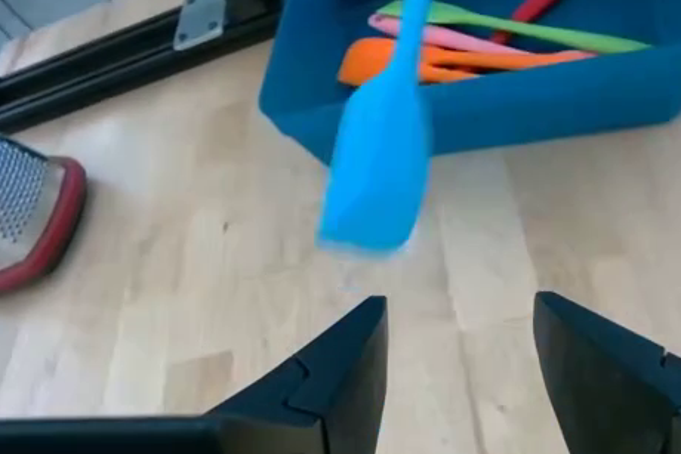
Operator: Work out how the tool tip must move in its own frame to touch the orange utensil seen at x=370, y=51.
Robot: left 4.0 centimetres; up 5.7 centimetres; forward 26.2 centimetres
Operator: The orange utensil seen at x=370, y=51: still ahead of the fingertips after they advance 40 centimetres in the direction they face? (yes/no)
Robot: no
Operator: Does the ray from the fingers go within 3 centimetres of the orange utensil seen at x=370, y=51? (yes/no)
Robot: no
